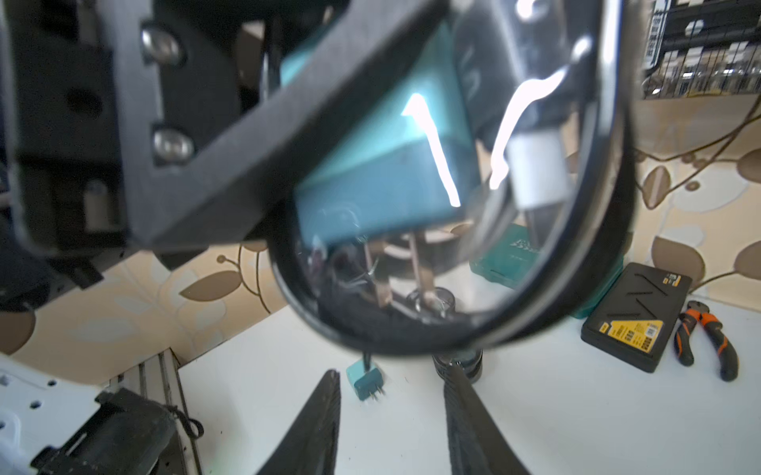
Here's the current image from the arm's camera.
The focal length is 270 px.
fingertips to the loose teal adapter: 336 millimetres
